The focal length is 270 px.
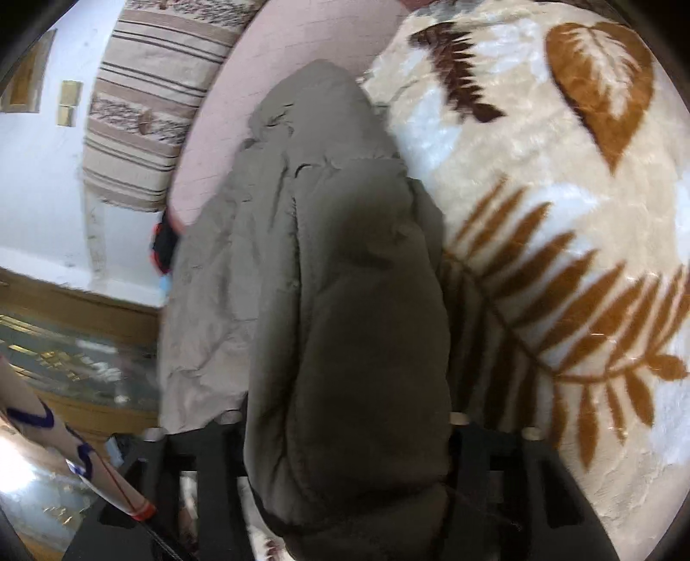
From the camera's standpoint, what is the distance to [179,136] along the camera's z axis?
38.8 centimetres

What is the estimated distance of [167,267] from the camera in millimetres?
779

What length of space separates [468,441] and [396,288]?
5.4 centimetres

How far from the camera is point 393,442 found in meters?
0.062

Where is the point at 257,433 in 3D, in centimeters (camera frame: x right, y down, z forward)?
(-2.6, 4.3, 7.3)

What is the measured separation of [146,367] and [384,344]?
1510 millimetres

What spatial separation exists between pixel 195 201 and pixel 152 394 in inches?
45.26

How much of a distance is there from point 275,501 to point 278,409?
31 mm

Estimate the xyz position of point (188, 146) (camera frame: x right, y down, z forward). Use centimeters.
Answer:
(-31.6, -31.4, 41.5)

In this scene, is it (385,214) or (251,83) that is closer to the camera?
(385,214)

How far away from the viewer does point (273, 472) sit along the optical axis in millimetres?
66

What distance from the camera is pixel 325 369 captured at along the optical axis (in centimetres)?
7.5

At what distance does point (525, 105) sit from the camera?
0.381ft

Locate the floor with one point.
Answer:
[73,358]

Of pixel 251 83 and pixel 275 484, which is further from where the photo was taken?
pixel 251 83

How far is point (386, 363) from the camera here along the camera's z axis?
0.075m

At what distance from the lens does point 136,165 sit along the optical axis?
404 millimetres

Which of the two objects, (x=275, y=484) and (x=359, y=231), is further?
(x=359, y=231)
